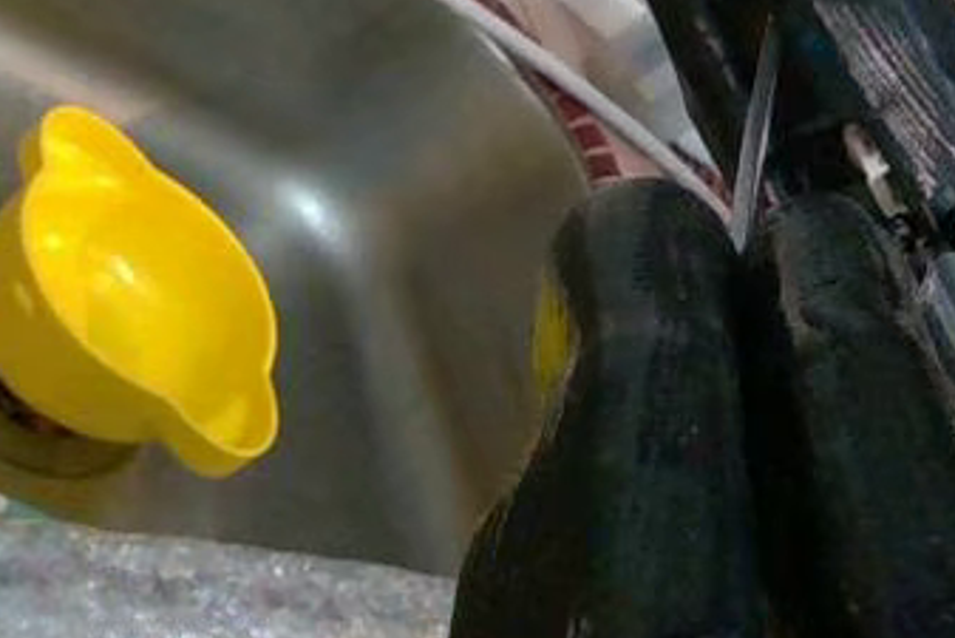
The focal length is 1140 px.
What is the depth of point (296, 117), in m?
0.554
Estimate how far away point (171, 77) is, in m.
0.510
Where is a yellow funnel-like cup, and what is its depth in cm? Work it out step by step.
Pixel: (117, 301)
Edge pixels: (3, 208), (273, 437)
Span in the image = sqrt((273 - 3)^2 + (437 - 208)^2) = 354 px
Actual span: about 11.9 cm
Distance = focal length * actual span / span in the image = 1140 * 11.9 / 354 = 38.3 cm
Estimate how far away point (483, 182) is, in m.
0.578
